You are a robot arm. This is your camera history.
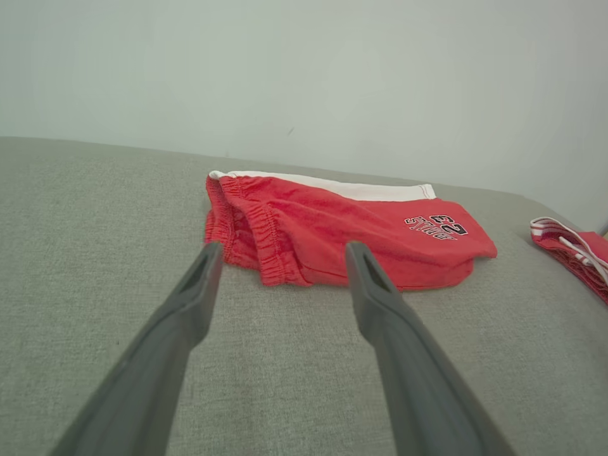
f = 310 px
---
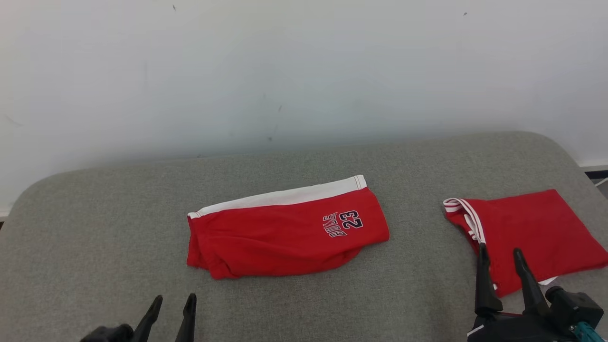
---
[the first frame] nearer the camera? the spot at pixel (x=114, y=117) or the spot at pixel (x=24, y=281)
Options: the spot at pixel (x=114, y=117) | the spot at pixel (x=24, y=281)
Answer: the spot at pixel (x=24, y=281)
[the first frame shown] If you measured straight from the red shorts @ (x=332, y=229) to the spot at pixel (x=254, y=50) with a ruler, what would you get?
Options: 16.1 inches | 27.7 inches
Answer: 16.1 inches
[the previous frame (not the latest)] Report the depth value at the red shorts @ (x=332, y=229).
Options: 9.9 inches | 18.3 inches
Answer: 9.9 inches
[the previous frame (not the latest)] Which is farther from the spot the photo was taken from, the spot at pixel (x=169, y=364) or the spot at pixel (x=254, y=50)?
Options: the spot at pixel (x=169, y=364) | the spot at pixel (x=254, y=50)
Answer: the spot at pixel (x=254, y=50)
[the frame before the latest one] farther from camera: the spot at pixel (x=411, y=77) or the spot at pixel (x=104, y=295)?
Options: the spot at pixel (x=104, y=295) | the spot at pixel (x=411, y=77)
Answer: the spot at pixel (x=411, y=77)
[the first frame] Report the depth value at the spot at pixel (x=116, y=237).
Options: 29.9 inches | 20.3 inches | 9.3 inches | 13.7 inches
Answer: 9.3 inches
